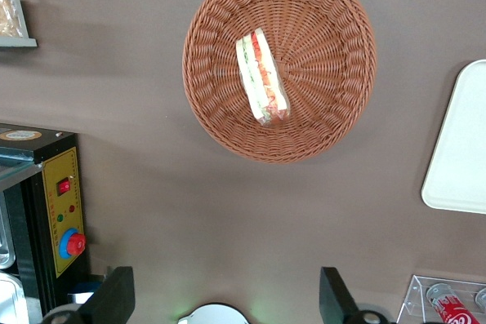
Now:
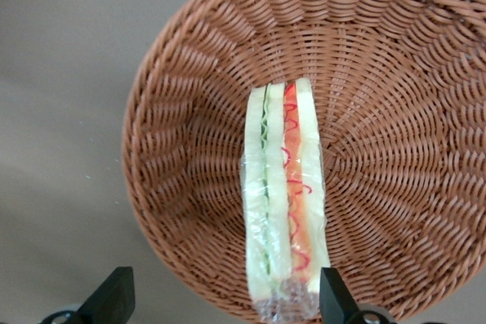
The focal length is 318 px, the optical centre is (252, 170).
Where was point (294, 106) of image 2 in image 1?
[257, 42]
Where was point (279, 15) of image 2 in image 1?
[239, 2]
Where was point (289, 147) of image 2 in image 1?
[258, 58]
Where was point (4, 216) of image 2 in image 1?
[128, 153]
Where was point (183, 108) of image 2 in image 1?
[206, 62]
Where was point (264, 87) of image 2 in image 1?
[241, 39]
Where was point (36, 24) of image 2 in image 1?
[126, 43]
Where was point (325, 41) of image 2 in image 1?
[264, 8]
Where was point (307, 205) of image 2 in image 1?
[270, 78]
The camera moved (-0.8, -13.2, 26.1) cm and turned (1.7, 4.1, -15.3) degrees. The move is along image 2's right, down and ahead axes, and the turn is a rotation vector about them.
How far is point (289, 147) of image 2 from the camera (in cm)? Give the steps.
Same point in image 1: (258, 58)
Lens distortion: small
Without the rotation = (258, 58) rotated by (-1.7, -4.1, 15.3) degrees = (263, 71)
Parallax in y = 71 − 147 = -76 px
Pixels from centre = 71 − 170 = -99 px
Depth = (focal length × move down − pixels from centre × move ahead) ÷ parallax = (318 × (-13.2) − (-99) × 26.1) ÷ (-76) = (-4197.6 − (-2583.9)) ÷ (-76) = -1613.7 ÷ (-76) = 21.2 cm
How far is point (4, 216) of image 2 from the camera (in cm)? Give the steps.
Same point in image 1: (128, 153)
Lens distortion: small
Without the rotation = (128, 153) rotated by (-1.7, -4.1, 15.3) degrees = (110, 126)
Parallax in x = 110 − 4 = 106 px
Pixels from centre = 110 − 252 = -142 px
Depth = (focal length × move right − pixels from centre × move ahead) ÷ parallax = (318 × (-0.8) − (-142) × 26.1) ÷ 106 = (-254.4 − (-3706.2)) ÷ 106 = 3451.8 ÷ 106 = 32.6 cm
